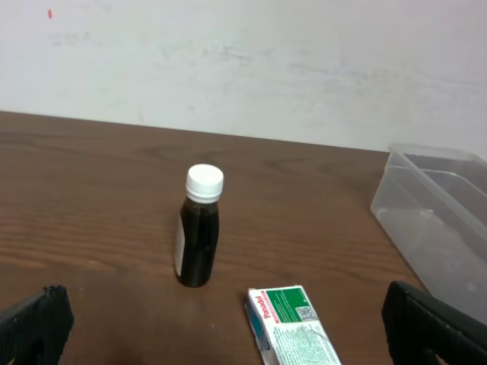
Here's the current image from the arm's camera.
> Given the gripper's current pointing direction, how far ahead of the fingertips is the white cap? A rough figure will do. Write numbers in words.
Sixteen centimetres
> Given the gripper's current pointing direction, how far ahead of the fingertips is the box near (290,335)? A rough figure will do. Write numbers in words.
Ten centimetres
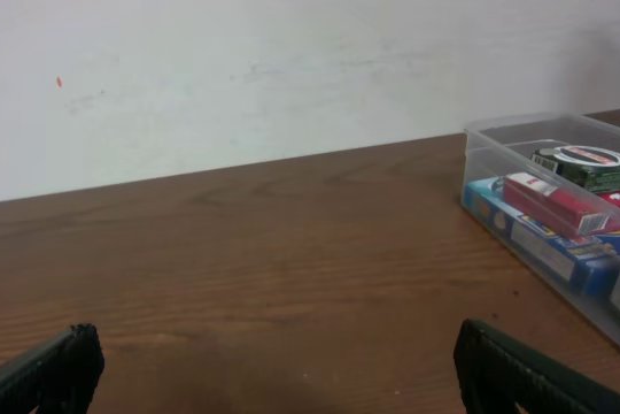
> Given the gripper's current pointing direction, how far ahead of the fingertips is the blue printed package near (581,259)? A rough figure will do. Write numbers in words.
Eighteen centimetres
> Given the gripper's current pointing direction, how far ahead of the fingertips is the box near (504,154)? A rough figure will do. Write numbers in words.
Twenty-seven centimetres
